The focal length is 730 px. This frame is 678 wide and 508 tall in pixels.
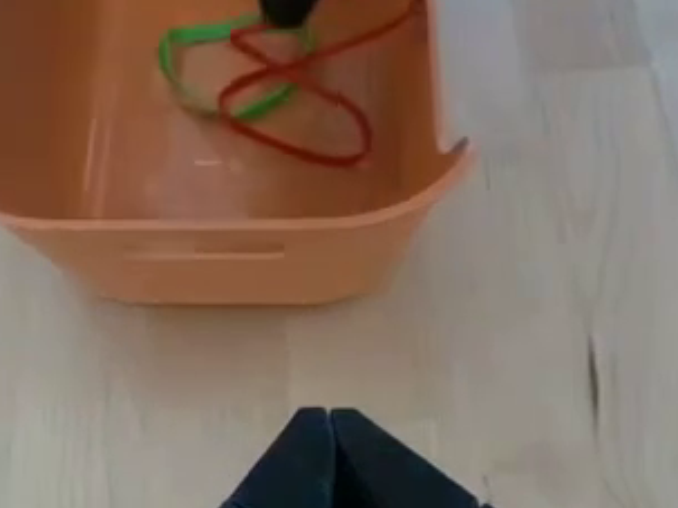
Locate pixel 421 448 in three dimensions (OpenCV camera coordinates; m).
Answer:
(0.025, 0.061, 0.228)

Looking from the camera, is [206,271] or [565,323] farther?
[565,323]

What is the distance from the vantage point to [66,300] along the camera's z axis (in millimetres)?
248

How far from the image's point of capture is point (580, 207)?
269 millimetres

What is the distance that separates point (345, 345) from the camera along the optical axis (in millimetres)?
243

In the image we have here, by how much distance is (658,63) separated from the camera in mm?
299

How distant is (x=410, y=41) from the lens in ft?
0.881

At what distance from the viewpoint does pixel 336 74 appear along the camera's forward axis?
0.953 feet

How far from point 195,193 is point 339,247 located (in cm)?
8.8

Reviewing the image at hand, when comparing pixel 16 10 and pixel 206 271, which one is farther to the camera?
pixel 16 10

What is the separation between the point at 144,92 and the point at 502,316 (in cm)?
16.0

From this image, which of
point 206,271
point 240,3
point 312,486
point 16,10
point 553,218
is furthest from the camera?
point 240,3

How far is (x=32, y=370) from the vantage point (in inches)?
9.27

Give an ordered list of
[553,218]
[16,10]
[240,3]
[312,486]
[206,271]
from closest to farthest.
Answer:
[312,486], [206,271], [16,10], [553,218], [240,3]

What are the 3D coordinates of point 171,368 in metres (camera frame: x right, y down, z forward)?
(-0.057, 0.039, 0.238)

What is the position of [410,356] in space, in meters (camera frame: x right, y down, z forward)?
(0.022, 0.034, 0.242)

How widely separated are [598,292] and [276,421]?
0.379 ft

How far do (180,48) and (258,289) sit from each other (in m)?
0.125

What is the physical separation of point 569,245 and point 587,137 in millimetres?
46

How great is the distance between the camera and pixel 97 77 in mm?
284

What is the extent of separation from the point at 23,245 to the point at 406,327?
0.467 ft

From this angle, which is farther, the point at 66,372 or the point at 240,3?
the point at 240,3

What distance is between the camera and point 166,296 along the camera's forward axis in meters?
0.228
